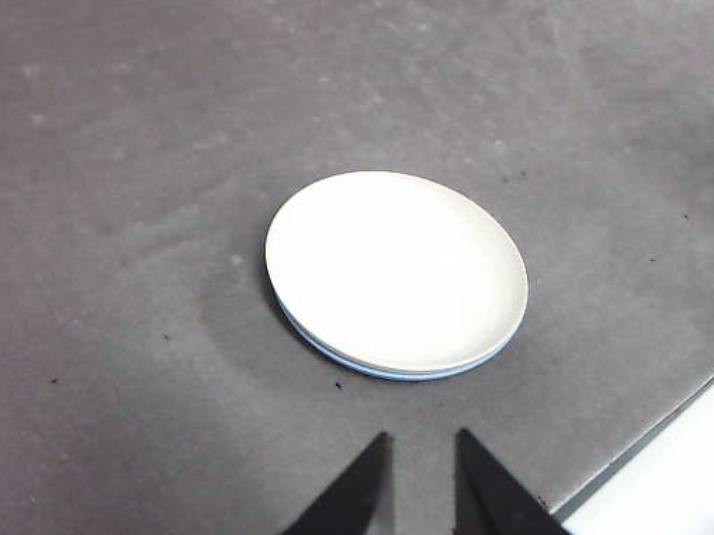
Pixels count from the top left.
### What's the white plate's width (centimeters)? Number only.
20.5

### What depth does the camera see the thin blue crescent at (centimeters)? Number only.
45.4

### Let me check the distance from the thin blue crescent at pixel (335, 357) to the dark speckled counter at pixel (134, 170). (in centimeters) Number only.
24.7

